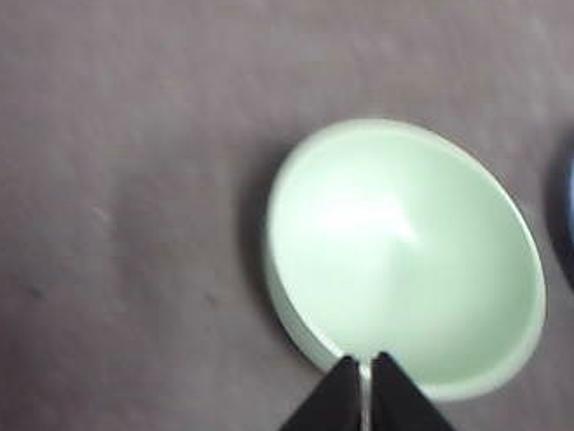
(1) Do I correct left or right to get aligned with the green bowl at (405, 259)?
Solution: Right.
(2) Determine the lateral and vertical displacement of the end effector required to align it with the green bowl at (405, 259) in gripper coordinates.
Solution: Right by 1.9 centimeters; down by 10.5 centimeters.
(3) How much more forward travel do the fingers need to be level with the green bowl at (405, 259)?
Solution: 26.2 centimeters.
